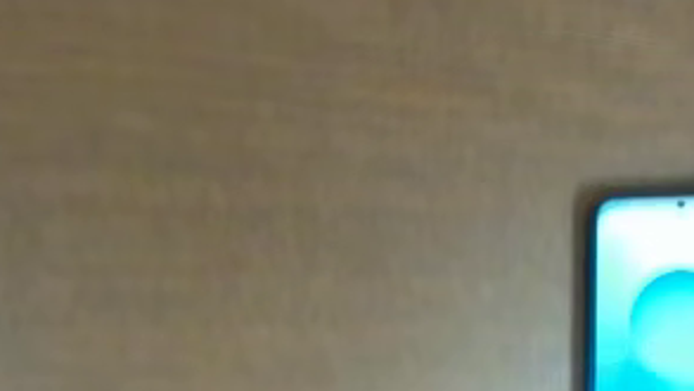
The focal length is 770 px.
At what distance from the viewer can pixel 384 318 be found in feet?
1.004

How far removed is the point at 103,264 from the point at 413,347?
124 millimetres

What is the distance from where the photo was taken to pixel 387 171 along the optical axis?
0.986 ft

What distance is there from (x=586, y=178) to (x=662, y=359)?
0.079 m

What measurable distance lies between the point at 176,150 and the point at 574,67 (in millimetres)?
160

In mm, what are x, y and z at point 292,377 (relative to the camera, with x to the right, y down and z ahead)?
(-21, 71, 303)

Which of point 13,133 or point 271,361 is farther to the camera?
point 271,361

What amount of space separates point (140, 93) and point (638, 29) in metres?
0.199

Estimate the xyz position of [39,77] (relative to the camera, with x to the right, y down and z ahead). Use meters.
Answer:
(-0.112, -0.043, 0.280)

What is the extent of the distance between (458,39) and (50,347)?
0.194 meters

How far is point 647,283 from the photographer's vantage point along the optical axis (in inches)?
12.21

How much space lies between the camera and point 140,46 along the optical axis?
0.930 ft

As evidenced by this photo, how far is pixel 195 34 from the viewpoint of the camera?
0.285 meters

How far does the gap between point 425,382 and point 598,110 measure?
0.427 feet

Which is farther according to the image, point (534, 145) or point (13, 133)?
point (534, 145)

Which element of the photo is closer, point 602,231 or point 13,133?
point 13,133

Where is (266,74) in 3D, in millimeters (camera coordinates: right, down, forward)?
(-30, -46, 291)

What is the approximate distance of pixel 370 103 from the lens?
29.7cm

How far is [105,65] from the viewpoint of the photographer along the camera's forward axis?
0.282m

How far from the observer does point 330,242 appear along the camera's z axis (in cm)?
30.0

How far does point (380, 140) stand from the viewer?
0.299 metres
